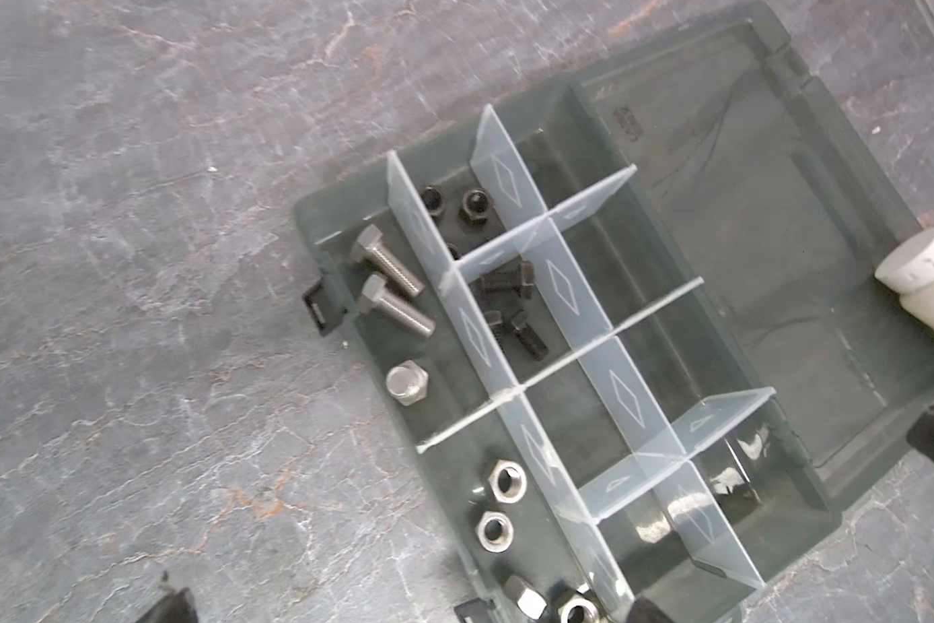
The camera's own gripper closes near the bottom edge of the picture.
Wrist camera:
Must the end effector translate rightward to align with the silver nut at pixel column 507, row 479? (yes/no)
Yes.

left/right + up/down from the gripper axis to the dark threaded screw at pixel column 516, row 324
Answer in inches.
2.8 in right; 0.9 in down.

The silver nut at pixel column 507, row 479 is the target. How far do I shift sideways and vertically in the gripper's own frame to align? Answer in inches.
2.6 in right; 4.0 in down.

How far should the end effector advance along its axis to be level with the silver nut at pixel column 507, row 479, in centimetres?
~16.0 cm.

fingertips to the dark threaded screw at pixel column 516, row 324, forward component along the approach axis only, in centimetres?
~20.5 cm.

